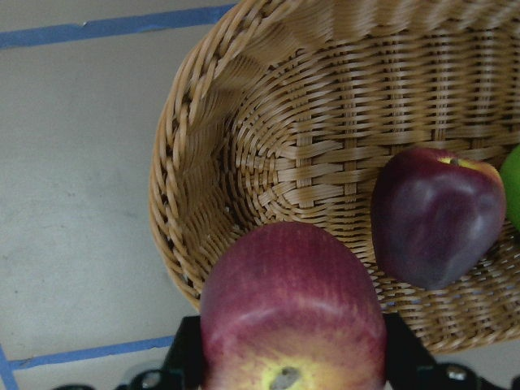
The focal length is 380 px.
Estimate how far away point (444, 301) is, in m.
0.285
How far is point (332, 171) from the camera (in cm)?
27.2
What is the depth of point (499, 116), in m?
0.272
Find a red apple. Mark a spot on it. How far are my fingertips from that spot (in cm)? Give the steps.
Where the fingertips would meet: at (289, 331), depth ≈ 16.0 cm
Red apple: at (291, 316), depth ≈ 12.2 cm
Ahead = object depth − fingertip depth = 12.2 − 16.0 = -3.8 cm
Right of the fingertips ≈ -0.2 cm
Down from the fingertips ≈ -1.9 cm
Total distance = √(ahead² + right² + down²) = √((-3.8)² + (-0.2)² + (-1.9)²) = 4.3 cm
